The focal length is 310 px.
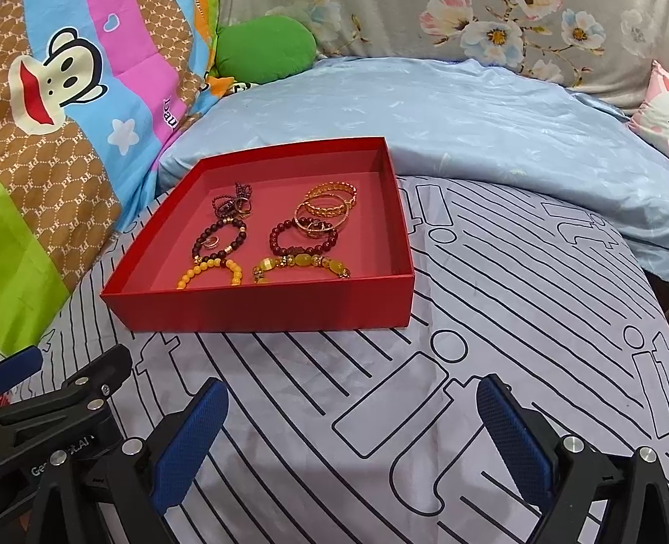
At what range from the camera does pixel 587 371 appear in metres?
0.16

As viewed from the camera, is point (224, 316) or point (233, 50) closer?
point (224, 316)

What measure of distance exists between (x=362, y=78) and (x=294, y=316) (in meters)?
0.75

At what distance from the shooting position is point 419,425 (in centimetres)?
15.7

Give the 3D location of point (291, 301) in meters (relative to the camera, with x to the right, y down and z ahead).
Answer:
(-0.027, 0.018, 0.189)

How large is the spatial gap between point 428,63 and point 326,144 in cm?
75.8

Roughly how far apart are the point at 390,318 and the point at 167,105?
0.56 meters

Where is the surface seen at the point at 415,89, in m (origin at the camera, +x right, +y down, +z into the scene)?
(0.172, -0.408, 0.582)

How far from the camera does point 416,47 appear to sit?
838 mm

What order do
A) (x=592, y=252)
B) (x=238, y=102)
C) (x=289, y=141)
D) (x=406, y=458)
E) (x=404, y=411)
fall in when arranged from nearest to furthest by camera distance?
(x=406, y=458) → (x=404, y=411) → (x=592, y=252) → (x=289, y=141) → (x=238, y=102)

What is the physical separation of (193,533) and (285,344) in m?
0.14

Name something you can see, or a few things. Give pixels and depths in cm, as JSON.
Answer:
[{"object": "green cushion", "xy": [266, 49], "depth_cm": 77.1}, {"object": "red tray", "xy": [262, 308], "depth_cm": 19.6}, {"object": "light blue pillow", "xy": [476, 134], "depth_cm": 38.0}]

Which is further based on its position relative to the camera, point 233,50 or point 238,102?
point 233,50

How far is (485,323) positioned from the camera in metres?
0.20

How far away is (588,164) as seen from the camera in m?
0.33

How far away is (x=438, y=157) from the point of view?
1.117 ft

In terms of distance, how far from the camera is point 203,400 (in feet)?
0.28

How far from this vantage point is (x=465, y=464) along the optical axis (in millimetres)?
135
